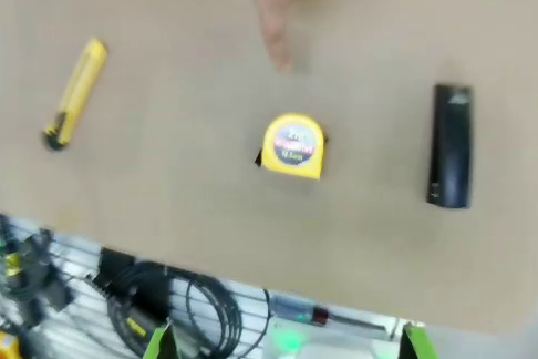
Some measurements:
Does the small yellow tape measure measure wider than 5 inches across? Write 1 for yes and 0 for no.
0
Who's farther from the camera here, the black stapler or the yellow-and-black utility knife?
The yellow-and-black utility knife lies farther out.
